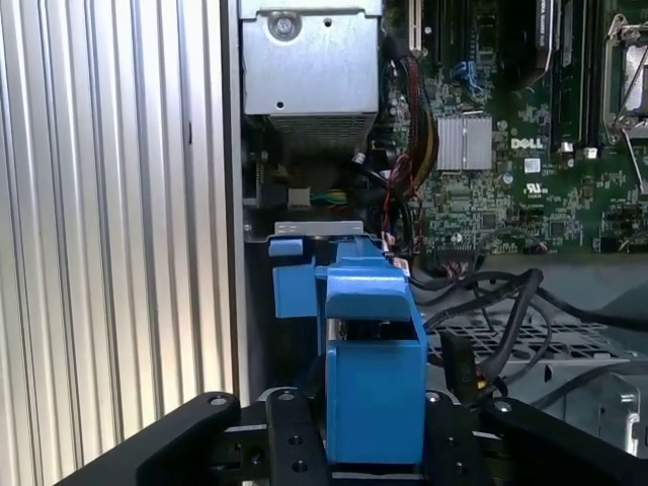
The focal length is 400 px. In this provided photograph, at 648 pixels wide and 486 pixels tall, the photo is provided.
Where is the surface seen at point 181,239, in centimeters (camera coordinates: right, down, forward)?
(-12.2, -0.8, 34.4)

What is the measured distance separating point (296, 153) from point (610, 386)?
24.2cm

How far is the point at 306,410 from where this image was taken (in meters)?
0.104

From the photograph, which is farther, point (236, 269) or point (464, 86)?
point (464, 86)

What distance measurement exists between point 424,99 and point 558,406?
220mm

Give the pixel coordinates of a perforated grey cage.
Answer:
[525, 338]

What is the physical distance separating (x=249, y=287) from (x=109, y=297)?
209 millimetres

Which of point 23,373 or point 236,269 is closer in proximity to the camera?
point 236,269

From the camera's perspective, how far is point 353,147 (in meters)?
0.275

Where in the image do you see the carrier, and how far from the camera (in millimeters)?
[376, 375], 98 millimeters

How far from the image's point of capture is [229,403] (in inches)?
4.19

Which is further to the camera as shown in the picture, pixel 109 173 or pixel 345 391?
pixel 109 173

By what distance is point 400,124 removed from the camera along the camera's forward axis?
326 millimetres

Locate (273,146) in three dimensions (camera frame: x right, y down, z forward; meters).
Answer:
(-0.028, -0.057, 0.223)

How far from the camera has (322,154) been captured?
11.85 inches

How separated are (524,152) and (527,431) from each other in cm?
29.0

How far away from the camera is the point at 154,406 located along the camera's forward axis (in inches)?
13.90

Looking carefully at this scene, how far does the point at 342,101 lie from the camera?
186 mm

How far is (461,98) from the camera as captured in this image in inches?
12.85
